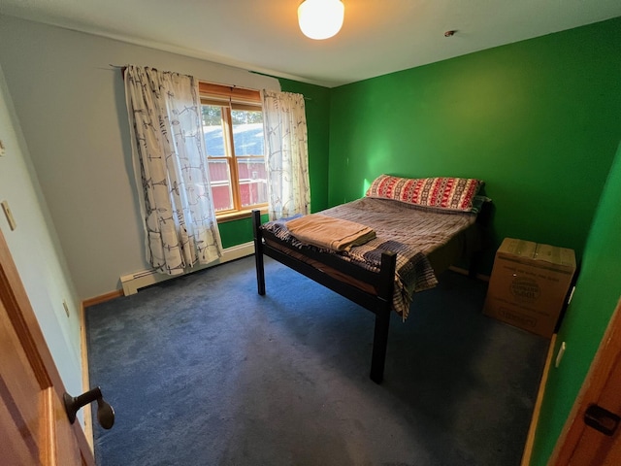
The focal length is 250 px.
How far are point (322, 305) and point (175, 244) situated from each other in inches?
60.6

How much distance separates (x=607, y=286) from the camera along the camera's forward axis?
31.8 inches

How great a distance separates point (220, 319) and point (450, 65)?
3167 mm

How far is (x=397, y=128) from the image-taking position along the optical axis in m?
3.00

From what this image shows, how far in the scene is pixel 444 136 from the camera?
265 centimetres

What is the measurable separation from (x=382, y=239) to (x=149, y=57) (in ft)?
8.13

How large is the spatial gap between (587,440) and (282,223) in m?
1.86

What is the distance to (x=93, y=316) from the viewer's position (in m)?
2.10

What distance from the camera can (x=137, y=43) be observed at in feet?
6.82

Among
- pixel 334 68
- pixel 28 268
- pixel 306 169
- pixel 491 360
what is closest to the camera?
pixel 28 268

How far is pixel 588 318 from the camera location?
3.05 feet

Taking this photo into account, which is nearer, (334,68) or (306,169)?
(334,68)

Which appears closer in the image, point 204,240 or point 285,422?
point 285,422

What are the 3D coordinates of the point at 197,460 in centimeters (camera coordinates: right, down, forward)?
(-52, 104, 116)

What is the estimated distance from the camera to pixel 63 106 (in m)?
1.90

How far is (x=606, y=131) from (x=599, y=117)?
115mm

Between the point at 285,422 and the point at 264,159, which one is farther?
the point at 264,159

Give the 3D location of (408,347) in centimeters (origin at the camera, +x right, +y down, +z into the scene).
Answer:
(69, 80, 178)

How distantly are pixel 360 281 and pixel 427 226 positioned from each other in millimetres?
996

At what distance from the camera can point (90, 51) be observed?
193 cm

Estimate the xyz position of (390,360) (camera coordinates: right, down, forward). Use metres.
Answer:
(0.53, 0.84, 1.67)

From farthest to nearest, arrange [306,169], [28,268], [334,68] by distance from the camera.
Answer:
1. [306,169]
2. [334,68]
3. [28,268]

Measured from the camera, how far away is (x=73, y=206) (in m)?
2.05
